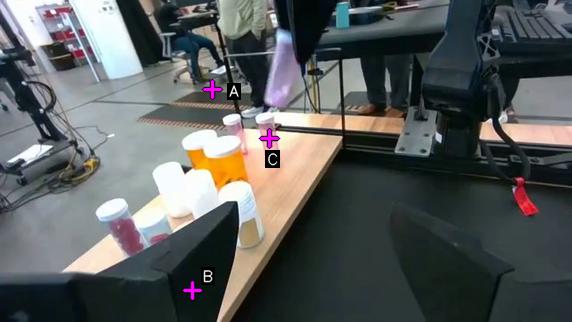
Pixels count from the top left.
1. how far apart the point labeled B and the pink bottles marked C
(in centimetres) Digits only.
37.0
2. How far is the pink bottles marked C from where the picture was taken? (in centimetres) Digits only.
43.2
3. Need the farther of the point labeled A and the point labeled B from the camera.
point labeled A
